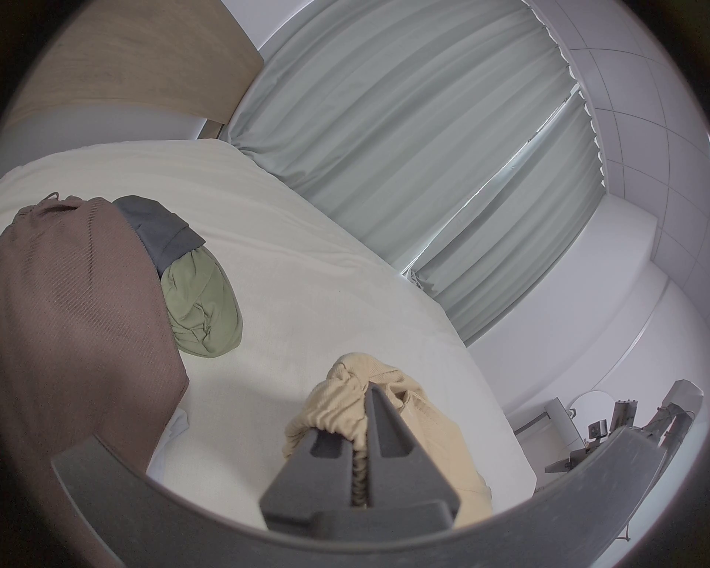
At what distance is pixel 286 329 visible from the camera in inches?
11.39

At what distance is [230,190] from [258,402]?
548 mm

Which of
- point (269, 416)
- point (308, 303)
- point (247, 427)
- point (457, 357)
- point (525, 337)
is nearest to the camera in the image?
point (247, 427)

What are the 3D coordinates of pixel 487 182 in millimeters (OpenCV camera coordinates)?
(895, -689, 1033)

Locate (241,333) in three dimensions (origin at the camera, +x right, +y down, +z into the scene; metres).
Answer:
(-0.142, 0.062, 0.216)

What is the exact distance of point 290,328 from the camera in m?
0.30

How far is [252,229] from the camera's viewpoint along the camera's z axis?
409mm

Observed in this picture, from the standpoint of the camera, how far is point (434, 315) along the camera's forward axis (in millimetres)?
1145

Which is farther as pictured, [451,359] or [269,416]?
[451,359]

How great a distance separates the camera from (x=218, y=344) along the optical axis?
0.18m

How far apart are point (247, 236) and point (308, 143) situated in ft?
2.59

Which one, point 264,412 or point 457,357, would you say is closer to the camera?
point 264,412

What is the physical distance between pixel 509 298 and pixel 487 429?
162.3 cm

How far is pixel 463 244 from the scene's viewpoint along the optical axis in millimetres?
1247

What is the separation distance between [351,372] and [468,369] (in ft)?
3.40

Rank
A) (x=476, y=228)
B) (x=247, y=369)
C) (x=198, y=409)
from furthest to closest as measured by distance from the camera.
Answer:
(x=476, y=228) > (x=247, y=369) > (x=198, y=409)

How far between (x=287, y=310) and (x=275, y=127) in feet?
3.31

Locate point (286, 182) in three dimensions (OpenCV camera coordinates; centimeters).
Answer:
(-37.2, -56.0, 94.1)

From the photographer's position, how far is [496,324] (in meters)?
1.78

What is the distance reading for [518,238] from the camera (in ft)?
4.19

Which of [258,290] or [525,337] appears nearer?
[258,290]

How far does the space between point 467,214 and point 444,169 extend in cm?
35.7

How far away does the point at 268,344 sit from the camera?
0.813ft
